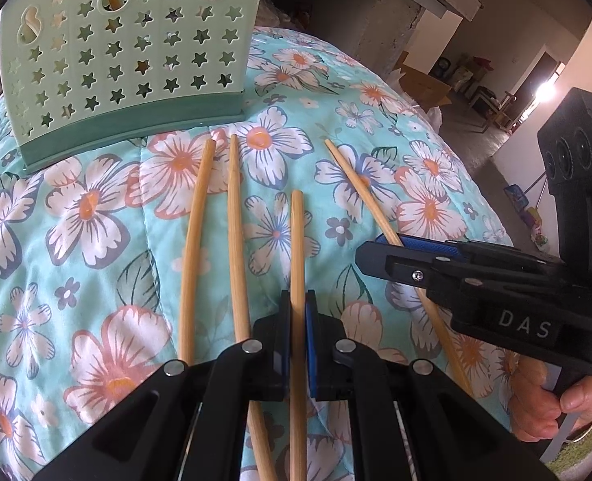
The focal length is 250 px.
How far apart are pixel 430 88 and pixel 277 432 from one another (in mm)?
1157

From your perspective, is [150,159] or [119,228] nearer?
[119,228]

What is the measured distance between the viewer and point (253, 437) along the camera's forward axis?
0.078m

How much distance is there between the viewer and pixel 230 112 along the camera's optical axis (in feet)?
0.524

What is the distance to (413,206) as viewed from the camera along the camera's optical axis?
0.167 meters

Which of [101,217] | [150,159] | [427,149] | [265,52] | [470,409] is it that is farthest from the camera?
[265,52]

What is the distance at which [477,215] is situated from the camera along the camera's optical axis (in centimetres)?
18.1

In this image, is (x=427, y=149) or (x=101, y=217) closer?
(x=101, y=217)

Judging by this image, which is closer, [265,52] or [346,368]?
[346,368]

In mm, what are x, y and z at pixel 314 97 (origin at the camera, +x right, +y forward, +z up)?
(17, 200, 130)

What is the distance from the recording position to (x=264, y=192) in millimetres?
137

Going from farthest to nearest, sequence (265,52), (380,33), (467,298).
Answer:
(380,33) > (265,52) > (467,298)

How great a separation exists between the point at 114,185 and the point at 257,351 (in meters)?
0.120

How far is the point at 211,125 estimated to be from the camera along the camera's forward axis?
156mm

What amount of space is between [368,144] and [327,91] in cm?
8.0

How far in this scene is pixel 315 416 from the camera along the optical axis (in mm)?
93

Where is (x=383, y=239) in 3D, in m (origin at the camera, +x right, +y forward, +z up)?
(0.053, 0.145, 0.001)

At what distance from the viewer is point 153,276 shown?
103 mm

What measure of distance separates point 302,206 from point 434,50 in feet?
5.096

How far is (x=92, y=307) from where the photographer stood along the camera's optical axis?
3.36 inches

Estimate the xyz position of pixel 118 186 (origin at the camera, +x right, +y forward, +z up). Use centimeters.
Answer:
(-10.1, 11.4, 3.1)

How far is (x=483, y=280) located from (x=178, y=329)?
4.98 inches

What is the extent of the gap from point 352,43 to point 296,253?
52.5cm
